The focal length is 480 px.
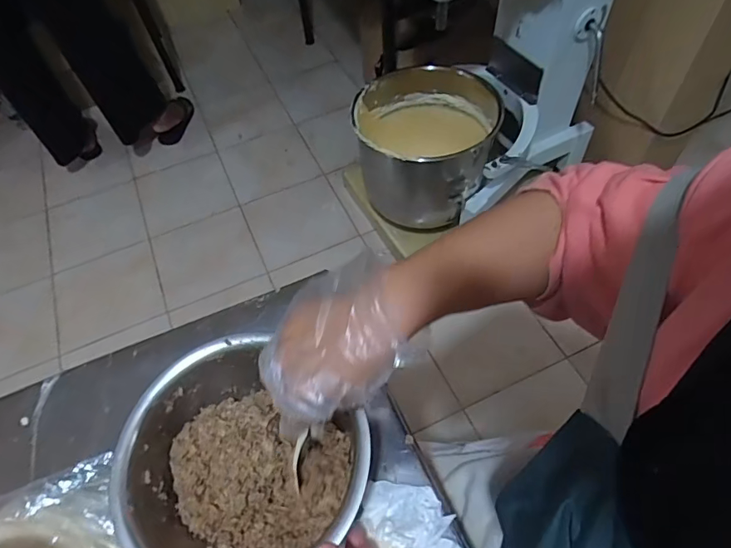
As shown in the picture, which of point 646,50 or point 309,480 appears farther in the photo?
point 646,50

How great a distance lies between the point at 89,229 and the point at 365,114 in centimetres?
100.4

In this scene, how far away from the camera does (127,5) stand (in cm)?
156.6

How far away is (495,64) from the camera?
126.5 centimetres

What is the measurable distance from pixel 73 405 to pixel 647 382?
0.50m

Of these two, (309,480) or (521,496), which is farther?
(309,480)

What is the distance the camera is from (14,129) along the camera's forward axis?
5.214 ft

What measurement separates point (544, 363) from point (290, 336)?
0.98 meters

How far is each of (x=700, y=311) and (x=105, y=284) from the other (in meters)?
1.45

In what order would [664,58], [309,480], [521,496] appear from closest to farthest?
1. [521,496]
2. [309,480]
3. [664,58]

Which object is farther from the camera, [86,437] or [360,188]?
[360,188]

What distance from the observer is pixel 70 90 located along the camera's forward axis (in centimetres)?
151.4

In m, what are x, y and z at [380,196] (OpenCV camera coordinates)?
(0.037, -0.195, 1.213)

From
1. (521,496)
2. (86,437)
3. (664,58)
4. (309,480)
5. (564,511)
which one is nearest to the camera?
(564,511)

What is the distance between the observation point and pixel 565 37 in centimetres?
108.2

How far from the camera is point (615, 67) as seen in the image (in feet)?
3.83

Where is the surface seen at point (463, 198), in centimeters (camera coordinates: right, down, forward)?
(24.3, -18.7, 120.3)

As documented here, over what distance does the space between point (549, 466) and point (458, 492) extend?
25.2 centimetres

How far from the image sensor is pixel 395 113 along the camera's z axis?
1.36m

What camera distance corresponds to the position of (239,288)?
4.475 feet

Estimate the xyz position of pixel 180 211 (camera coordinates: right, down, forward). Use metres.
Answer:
(-0.634, -0.215, 1.656)

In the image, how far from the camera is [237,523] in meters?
0.40

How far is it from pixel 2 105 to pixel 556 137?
5.545 ft
